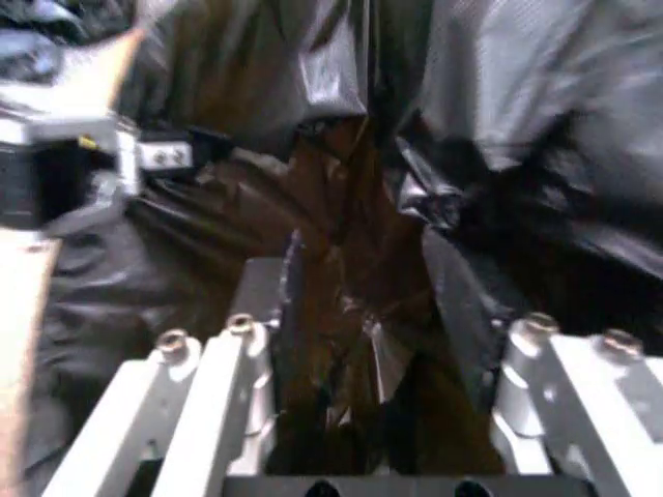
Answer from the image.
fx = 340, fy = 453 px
camera to the surface at (38,27) distance pls
I need it in cm.
about 68.2 cm

Quick check: how far is the surface at (38,27) from the surface at (70,55), in cm?
about 5.9 cm

Tell me the distance from the camera to the surface at (70,55). I need it in cm.
about 71.0 cm

